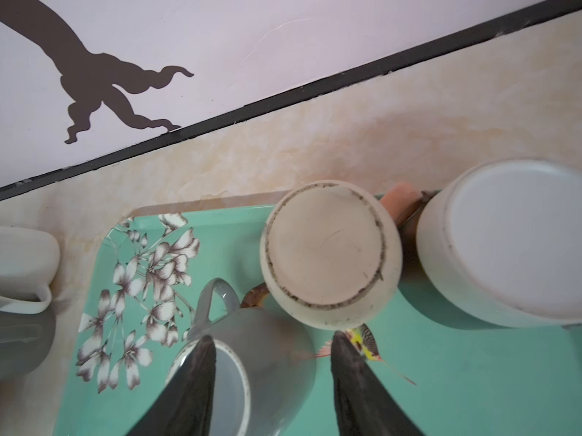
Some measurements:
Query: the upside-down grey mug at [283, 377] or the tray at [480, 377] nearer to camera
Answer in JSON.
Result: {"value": "upside-down grey mug"}
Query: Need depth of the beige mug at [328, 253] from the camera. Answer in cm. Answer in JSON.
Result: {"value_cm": 14.1}
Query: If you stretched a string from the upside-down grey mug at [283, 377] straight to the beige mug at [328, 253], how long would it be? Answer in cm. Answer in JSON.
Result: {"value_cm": 8.2}
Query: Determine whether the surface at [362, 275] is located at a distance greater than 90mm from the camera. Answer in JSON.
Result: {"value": true}
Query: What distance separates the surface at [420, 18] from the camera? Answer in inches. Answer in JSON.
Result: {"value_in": 11.2}
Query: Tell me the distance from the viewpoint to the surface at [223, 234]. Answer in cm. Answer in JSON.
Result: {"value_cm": 27.2}
